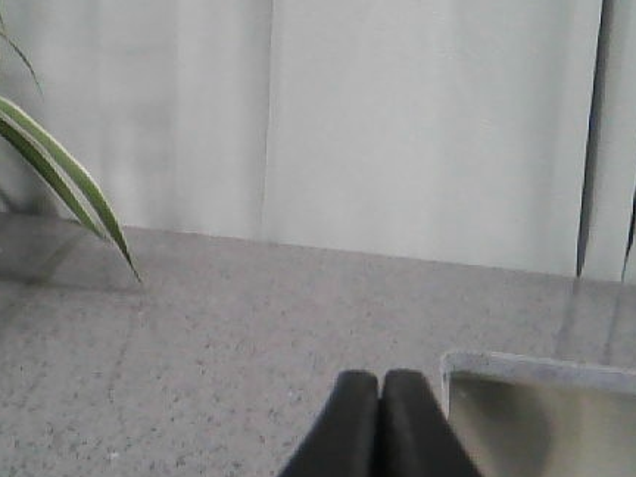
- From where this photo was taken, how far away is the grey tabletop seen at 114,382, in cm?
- Around 41.4 centimetres
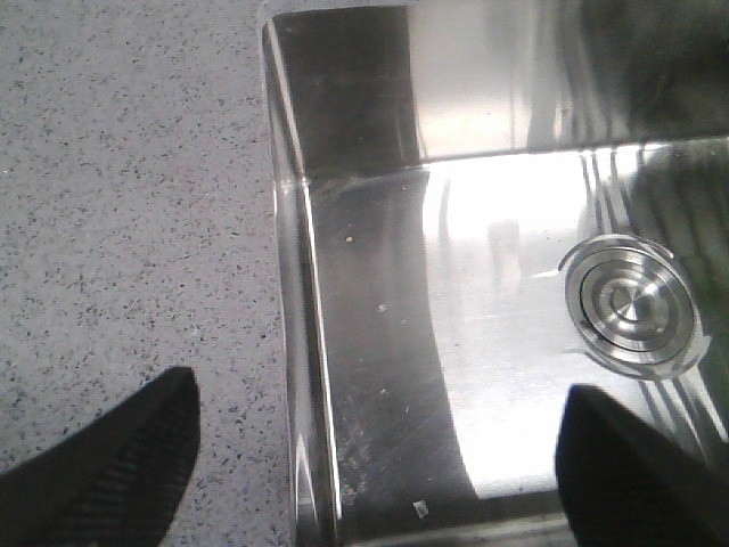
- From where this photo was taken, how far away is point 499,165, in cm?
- Around 55.6 centimetres
